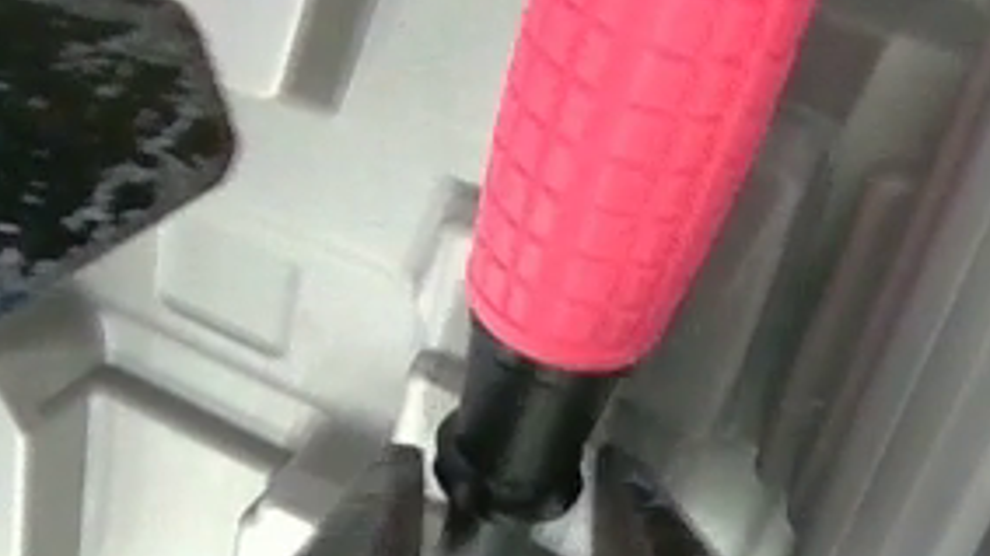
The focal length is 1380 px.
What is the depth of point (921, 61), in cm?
12.3
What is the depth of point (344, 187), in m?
0.158
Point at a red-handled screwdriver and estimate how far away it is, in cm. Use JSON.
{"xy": [662, 50], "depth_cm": 10.7}
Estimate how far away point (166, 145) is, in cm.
8.3
